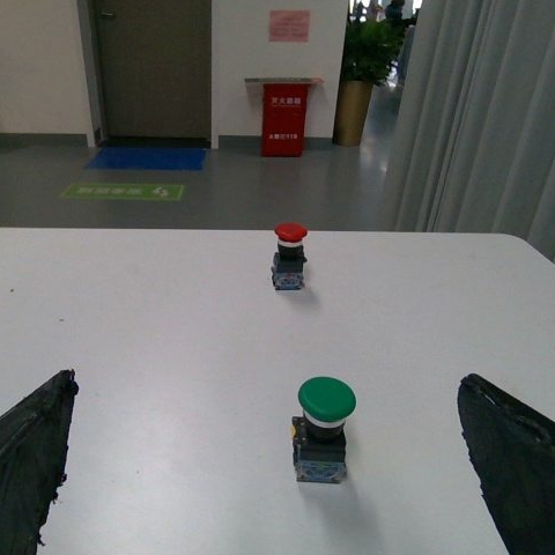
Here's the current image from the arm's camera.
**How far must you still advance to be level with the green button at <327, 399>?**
0.141 meters

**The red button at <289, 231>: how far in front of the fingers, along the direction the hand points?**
0.414 meters

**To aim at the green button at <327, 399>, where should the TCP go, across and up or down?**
right: 0.060 meters, down: 0.141 meters

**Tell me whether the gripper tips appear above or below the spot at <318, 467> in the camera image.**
above

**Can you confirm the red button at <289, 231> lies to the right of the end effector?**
yes

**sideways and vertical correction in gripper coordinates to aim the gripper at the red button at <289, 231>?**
right: 0.071 meters, down: 0.145 meters

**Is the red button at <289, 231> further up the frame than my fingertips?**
yes

